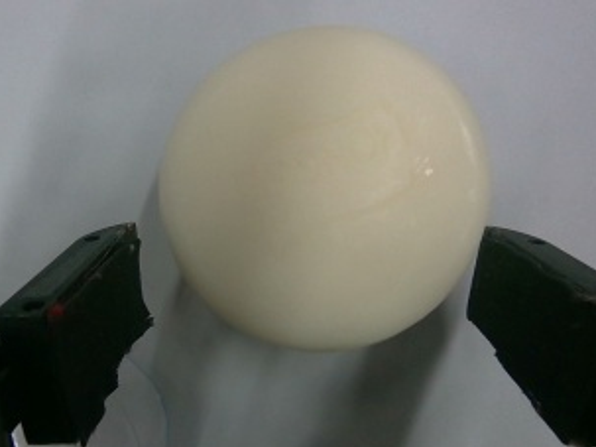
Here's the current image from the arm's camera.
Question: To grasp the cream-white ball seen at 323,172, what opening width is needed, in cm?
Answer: 6.2 centimetres wide.

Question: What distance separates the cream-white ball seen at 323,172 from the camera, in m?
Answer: Looks like 0.079 metres.

